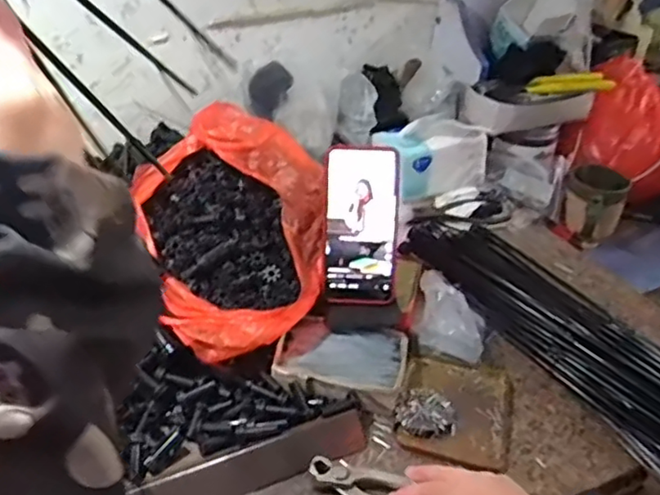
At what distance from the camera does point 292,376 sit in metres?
0.614

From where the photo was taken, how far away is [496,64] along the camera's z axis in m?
0.968

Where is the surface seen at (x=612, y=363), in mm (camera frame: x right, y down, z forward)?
(279, 114, 637)

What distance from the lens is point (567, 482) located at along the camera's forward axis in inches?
22.60

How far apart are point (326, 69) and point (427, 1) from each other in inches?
8.48

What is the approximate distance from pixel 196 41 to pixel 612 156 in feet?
2.154

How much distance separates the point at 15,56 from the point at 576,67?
3.166 ft

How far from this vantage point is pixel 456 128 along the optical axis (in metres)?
0.892

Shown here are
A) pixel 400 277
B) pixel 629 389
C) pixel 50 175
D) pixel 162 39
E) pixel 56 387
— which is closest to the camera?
pixel 56 387

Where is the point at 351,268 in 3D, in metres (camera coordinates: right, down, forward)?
(0.022, 0.022, 0.664)

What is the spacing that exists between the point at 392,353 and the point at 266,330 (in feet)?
0.451

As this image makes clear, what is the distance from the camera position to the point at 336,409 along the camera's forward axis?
59.7 centimetres

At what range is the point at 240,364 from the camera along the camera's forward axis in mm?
634

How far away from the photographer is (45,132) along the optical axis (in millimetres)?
253

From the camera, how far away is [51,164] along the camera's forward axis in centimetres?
23.3

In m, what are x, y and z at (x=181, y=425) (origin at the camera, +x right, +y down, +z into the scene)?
(-0.143, 0.170, 0.594)

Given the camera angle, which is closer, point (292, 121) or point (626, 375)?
point (626, 375)

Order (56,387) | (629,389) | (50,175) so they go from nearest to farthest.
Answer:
(56,387), (50,175), (629,389)

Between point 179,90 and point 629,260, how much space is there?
2.363 ft

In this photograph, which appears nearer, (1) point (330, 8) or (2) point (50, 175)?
(2) point (50, 175)

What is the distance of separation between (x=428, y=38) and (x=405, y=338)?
567 mm

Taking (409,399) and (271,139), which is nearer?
(409,399)

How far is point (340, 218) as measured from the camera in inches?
25.81
